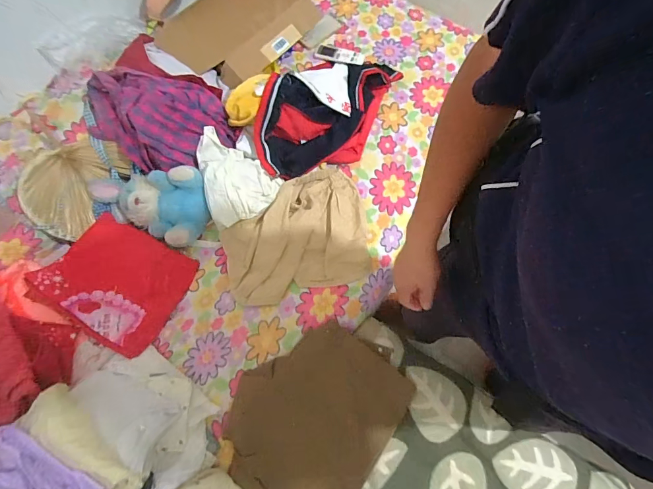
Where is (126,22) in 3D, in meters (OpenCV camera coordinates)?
(-0.611, -0.680, 1.124)

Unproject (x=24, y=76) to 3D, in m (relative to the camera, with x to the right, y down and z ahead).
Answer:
(-0.856, -0.475, 1.043)

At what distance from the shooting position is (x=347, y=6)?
1257 mm

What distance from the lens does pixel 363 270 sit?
3.080ft

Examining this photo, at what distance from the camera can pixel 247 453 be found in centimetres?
78.0

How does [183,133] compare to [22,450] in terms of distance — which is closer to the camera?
[22,450]

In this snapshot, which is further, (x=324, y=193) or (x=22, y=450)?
(x=324, y=193)

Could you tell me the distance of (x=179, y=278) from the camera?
37.94 inches

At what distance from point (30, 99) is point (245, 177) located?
696 mm

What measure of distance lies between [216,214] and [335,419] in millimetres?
570

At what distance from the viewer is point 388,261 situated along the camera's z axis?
95.5cm

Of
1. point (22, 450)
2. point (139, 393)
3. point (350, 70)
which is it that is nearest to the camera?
point (22, 450)

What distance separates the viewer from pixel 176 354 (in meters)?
0.901

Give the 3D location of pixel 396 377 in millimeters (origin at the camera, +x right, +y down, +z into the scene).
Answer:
(162, 307, 850)

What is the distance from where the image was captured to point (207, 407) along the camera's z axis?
831mm

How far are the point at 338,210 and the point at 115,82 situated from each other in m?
0.666

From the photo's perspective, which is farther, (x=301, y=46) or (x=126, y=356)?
(x=301, y=46)

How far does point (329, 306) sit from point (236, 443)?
360mm

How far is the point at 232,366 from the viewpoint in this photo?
2.868 ft

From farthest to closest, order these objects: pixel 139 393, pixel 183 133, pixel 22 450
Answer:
pixel 183 133 > pixel 139 393 > pixel 22 450

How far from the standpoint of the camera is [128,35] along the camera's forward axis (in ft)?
3.717

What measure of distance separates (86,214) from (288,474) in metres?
0.821

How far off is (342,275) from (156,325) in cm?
47.8
